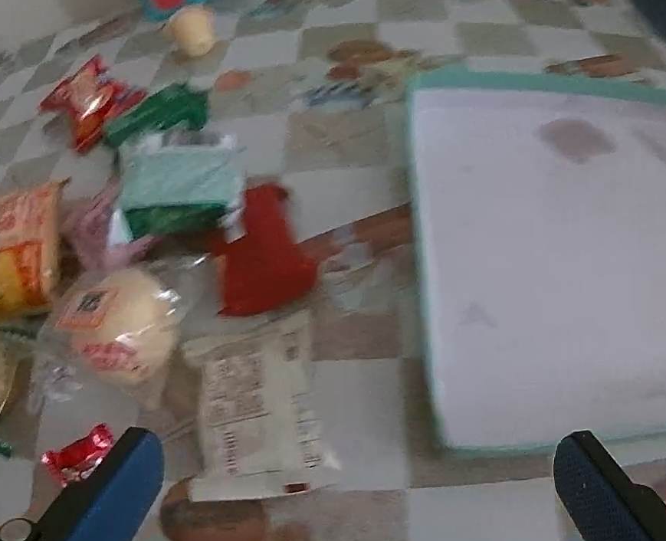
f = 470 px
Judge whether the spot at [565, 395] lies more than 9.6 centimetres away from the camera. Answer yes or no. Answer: yes
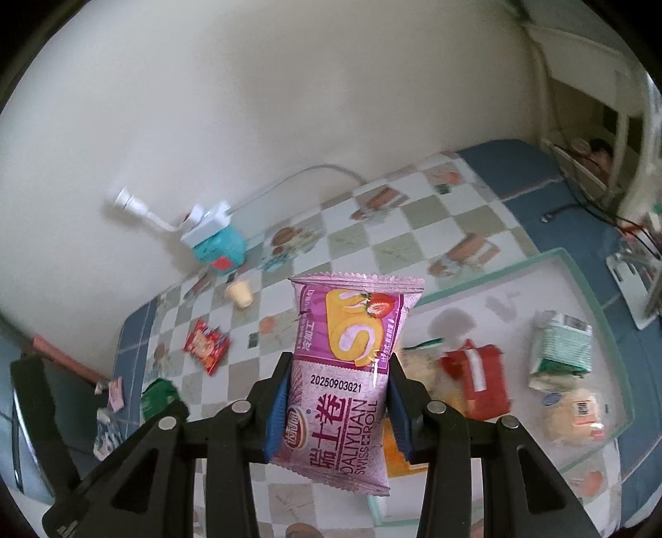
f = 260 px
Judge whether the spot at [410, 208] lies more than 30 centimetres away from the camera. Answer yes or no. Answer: yes
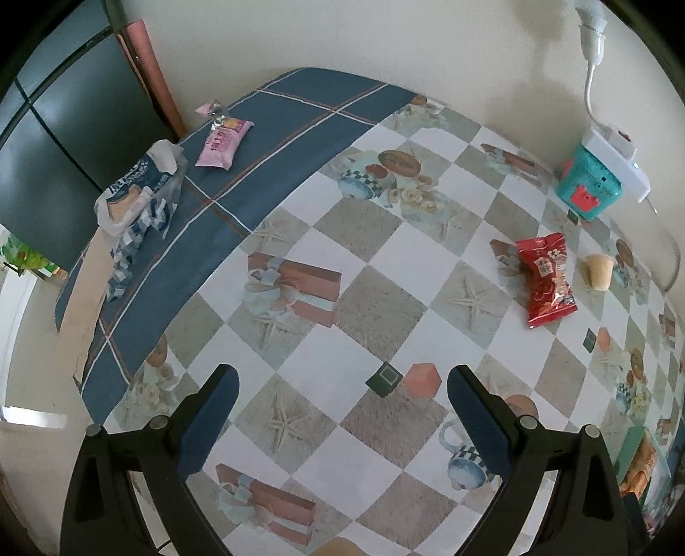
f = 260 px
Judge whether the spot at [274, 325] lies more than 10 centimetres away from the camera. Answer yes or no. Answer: yes
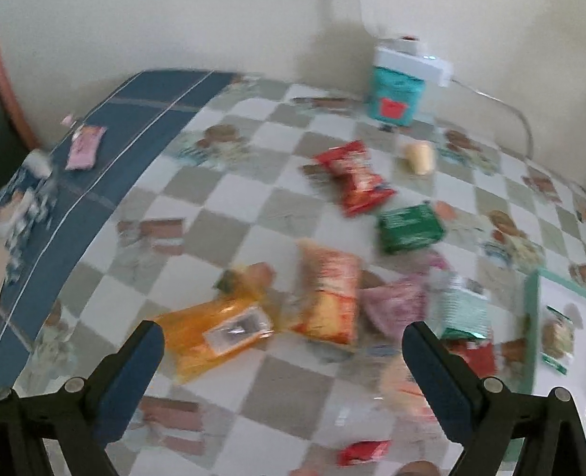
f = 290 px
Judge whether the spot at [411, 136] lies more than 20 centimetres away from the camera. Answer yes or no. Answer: yes
